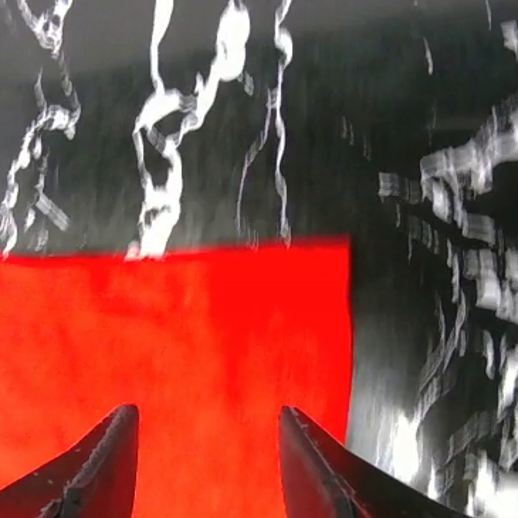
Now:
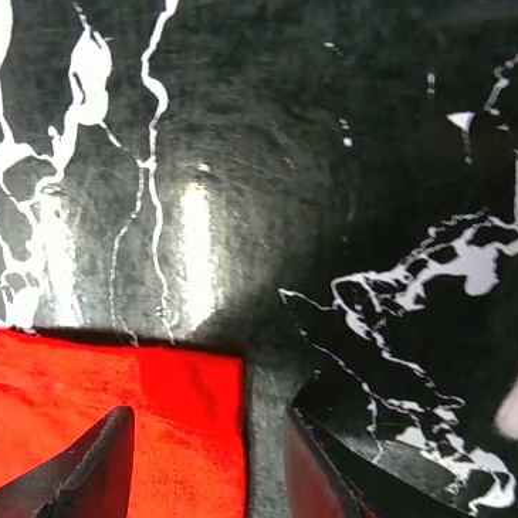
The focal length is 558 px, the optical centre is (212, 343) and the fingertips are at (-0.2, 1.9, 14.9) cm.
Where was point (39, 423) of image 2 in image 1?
[164, 340]
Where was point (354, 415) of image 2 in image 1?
[441, 286]
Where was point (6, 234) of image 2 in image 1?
[148, 177]
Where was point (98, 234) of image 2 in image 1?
[230, 164]
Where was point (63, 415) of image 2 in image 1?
[188, 327]
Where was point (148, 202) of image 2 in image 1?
[273, 133]
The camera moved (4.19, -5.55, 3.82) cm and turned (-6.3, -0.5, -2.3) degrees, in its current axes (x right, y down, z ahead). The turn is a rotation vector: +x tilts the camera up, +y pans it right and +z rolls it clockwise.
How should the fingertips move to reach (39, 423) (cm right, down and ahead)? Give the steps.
Same point in image 1: (164, 340)
Lens distortion: small
Corrected for the turn = (164, 340) rotated by (6.3, 0.5, 2.3) degrees = (170, 277)
Disparity in y = 277 - 423 = -146 px
Pixels from centre = 277 - 343 = -66 px
Depth = (focal length * move down - pixels from centre * move ahead) / disparity = (558 * (-5.55) - (-66) * 3.82) / (-146) = (-3096.9 - (-252.12)) / (-146) = -2844.78 / (-146) = 19.5 cm
Right of the camera = (x - centre x) * depth / focal length = (39 - 212) * 19.5 / 558 = -6.0 cm
Down from the camera = (y - centre y) * depth / focal length = (423 - 343) * 19.5 / 558 = 2.8 cm
Offset = (right, down, depth) - fingertips = (-6.0, 2.8, 19.5) - (-0.2, 1.9, 14.9) = (-5.8, 0.9, 4.6) cm
Would the fingertips close on that exact spot? no
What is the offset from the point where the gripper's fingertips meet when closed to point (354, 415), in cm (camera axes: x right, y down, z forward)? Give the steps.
Same point in image 1: (441, 286)
Lens distortion: small
Corrected for the turn = (441, 286) rotated by (6.3, 0.5, 2.3) degrees = (454, 232)
Disparity in y = 232 - 415 = -183 px
Pixels from centre = 232 - 343 = -111 px
Depth = (focal length * move down - pixels from centre * move ahead) / disparity = (558 * (-5.55) - (-111) * 3.82) / (-183) = (-3096.9 - (-424.02)) / (-183) = -2672.88 / (-183) = 14.6 cm
Right of the camera = (x - centre x) * depth / focal length = (354 - 212) * 14.6 / 558 = 3.7 cm
Down from the camera = (y - centre y) * depth / focal length = (415 - 343) * 14.6 / 558 = 1.9 cm
Offset = (right, down, depth) - fingertips = (3.7, 1.9, 14.6) - (-0.2, 1.9, 14.9) = (3.9, 0.0, -0.3) cm
Would the fingertips close on that exact spot? maybe
